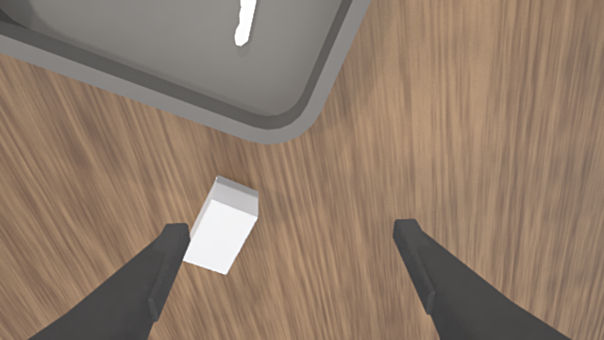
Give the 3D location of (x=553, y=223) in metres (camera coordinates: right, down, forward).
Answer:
(0.167, 0.035, 0.240)

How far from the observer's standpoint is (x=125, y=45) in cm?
16.6

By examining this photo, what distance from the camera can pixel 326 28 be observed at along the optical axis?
0.563ft

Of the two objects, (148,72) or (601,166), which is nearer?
(148,72)

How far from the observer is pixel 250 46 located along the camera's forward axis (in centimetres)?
17.2

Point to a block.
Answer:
(222, 225)

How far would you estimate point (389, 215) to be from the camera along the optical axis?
224 mm

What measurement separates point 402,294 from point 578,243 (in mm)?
125

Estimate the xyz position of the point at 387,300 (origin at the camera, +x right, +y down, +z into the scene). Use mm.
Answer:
(60, 92, 254)

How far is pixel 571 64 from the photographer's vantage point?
0.20m

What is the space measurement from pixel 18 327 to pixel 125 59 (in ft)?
0.63

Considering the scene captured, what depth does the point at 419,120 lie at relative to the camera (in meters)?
0.20

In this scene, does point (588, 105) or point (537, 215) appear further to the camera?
point (537, 215)

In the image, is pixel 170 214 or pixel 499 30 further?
pixel 170 214

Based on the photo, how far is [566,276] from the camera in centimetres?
26.2

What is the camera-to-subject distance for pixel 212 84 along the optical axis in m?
0.18

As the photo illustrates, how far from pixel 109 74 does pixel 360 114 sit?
120 millimetres

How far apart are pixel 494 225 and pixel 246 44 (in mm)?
190
